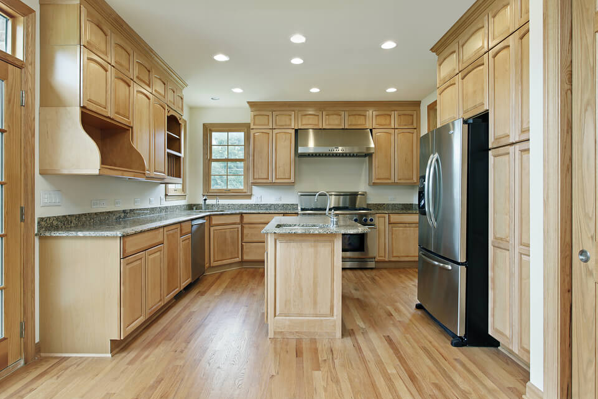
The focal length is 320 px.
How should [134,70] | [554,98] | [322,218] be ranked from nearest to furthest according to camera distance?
[554,98]
[134,70]
[322,218]

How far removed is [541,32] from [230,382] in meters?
2.65

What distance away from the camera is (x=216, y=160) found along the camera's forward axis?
5.54m

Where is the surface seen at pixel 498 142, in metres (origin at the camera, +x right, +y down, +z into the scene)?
(1.42, -0.41, 2.28)

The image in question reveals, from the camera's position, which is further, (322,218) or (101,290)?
(322,218)

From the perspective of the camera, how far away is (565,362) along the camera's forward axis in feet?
5.09

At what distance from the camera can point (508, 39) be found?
2.17m

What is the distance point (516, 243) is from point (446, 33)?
2010 mm

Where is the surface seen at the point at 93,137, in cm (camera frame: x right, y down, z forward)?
(-190, -58, 293)

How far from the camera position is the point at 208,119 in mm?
5549

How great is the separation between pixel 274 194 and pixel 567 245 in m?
4.38

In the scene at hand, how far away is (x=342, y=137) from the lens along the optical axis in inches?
202

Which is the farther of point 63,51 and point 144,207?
point 144,207

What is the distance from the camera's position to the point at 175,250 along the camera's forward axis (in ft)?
11.1

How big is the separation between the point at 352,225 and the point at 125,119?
225 cm

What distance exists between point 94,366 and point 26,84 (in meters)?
1.96

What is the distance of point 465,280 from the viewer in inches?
98.4

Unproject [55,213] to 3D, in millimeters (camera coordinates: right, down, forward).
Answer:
(-1833, 104, 2384)

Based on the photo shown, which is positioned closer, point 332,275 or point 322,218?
point 332,275

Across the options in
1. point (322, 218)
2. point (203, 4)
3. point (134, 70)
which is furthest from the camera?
point (322, 218)

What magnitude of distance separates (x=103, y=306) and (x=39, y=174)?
104cm

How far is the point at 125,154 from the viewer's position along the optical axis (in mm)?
2994

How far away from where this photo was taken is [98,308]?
2.28 metres
